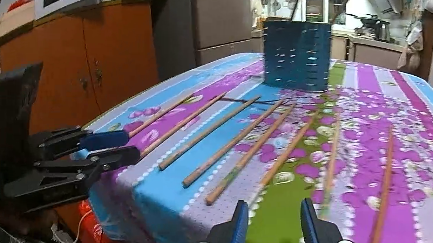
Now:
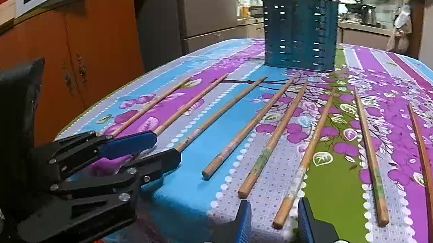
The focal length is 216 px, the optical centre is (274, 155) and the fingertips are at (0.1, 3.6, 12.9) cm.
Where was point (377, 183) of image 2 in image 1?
[324, 204]
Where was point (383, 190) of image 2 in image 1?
[328, 210]
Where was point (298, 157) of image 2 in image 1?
[262, 175]
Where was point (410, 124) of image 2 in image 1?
[385, 147]
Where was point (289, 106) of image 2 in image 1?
[270, 128]
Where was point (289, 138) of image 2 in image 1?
[261, 157]
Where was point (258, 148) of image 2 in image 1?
[231, 165]
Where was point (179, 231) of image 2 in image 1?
[160, 227]
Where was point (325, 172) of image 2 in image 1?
[281, 190]
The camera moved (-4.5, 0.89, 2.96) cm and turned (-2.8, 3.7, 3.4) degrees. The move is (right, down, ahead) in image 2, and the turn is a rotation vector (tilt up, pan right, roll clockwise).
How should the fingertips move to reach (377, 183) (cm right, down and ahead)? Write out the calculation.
Match in image 1: (324, 204)
Lens distortion: too large to triangulate
Depth ~ 14.8 cm
Right of the camera ~ 7.7 cm
Down from the camera ~ 2.1 cm
Offset = (right, down, depth) - fingertips = (7.7, 2.1, 14.8) - (0.1, 3.6, 12.9) = (7.6, -1.5, 1.9) cm
Between the fingers? no
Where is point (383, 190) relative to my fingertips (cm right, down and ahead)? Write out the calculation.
Match in image 1: (328, 210)
Lens distortion: too large to triangulate
Depth ~ 14.3 cm
Right of the camera ~ 8.0 cm
Down from the camera ~ 2.6 cm
Offset = (right, down, depth) - fingertips = (8.0, 2.6, 14.3) - (0.1, 3.6, 12.9) = (7.9, -1.0, 1.4) cm
Between the fingers? no
